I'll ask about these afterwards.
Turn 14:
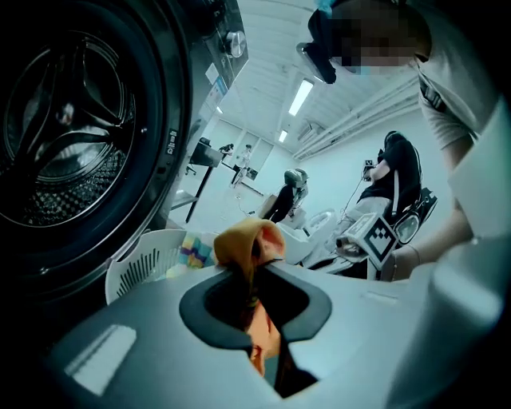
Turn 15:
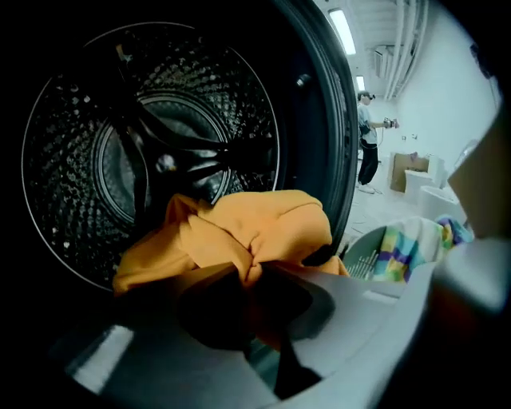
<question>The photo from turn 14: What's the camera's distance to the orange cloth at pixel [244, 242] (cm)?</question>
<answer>9.4 cm</answer>
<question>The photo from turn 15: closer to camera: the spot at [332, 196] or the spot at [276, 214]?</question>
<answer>The spot at [276, 214]</answer>
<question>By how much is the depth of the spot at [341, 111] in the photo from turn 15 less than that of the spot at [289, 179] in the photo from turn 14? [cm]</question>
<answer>182.7 cm</answer>
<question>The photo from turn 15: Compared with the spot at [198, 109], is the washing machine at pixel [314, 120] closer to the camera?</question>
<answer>Yes</answer>
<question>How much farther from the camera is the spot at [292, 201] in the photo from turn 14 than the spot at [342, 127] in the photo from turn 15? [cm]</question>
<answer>208.7 cm</answer>
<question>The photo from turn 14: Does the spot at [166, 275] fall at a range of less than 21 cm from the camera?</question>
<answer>No</answer>
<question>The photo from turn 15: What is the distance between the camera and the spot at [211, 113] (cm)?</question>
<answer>38.6 cm</answer>
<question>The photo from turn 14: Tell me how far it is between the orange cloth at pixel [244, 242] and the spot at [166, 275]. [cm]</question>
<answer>43.0 cm</answer>
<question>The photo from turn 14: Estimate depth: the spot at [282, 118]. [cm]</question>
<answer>303.4 cm</answer>
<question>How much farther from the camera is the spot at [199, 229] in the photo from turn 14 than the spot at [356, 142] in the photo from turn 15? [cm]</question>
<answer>118.4 cm</answer>
